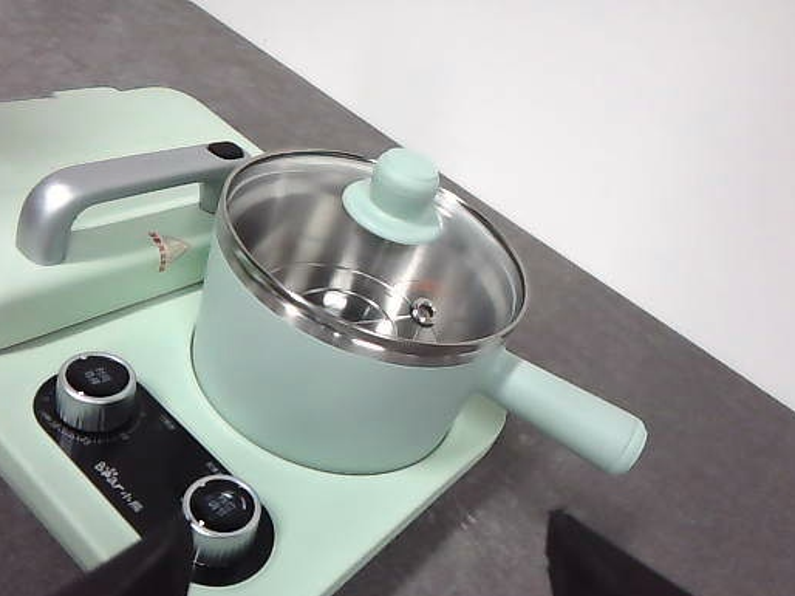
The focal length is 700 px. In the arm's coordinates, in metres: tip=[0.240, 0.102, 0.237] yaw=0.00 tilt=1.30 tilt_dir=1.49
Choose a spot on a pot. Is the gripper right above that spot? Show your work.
Pot: pixel (314, 356)
Spot straight below the gripper: below the image
Offset right in the image ≈ 0.000 m
Offset up in the image ≈ 0.161 m
Image right, in the arm's axes = (cos(yaw), sin(yaw)) = (cos(0.00), sin(0.00)) = (1.000, 0.000)
Image up, in the arm's axes = (-sin(yaw), cos(yaw)) = (0.000, 1.000)
Move = offset right × image right + offset up × image up = 0.000 × (1.000, 0.000) + 0.161 × (0.000, 1.000) = (0.000, 0.161) m
Goal = tip + move = (0.240, 0.102) + (0.000, 0.161) = (0.240, 0.263) m
Length of the move = √(0.000² + 0.161²) = 0.161 m
Lined up (within 0.02 m)? 0.161 ≥ 0.02, so no
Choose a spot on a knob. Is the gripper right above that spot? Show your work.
Knob: pixel (98, 383)
Spot straight below the gripper: below the image
Offset right in the image ≈ -0.088 m
Offset up in the image ≈ 0.165 m
Image right, in the arm's axes = (cos(yaw), sin(yaw)) = (cos(0.00), sin(0.00)) = (1.000, 0.000)
Image up, in the arm's axes = (-sin(yaw), cos(yaw)) = (0.000, 1.000)
Move = offset right × image right + offset up × image up = -0.088 × (1.000, 0.000) + 0.165 × (0.000, 1.000) = (-0.088, 0.165) m
Goal = tip + move = (0.240, 0.102) + (-0.088, 0.165) = (0.152, 0.267) m
Length of the move = √((-0.088)² + 0.165²) = 0.187 m
Lined up (within 0.02 m)? 0.187 ≥ 0.02, so no
